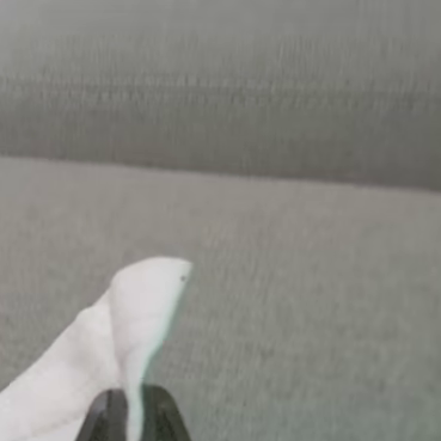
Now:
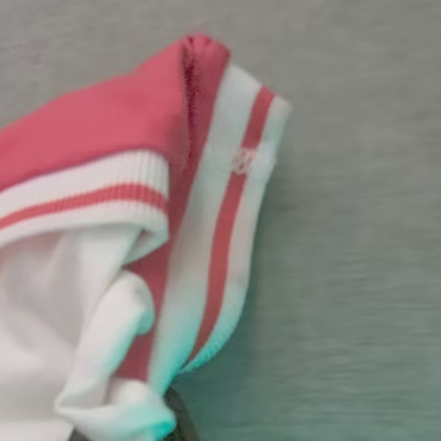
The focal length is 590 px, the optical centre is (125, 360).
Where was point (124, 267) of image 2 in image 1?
moved
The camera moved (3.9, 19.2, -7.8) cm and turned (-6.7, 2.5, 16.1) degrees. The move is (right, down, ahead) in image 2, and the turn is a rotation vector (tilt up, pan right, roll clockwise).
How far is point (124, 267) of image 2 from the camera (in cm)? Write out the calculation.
In image 1: it moved, so can't triangulate
Depth ~ 9.9 cm
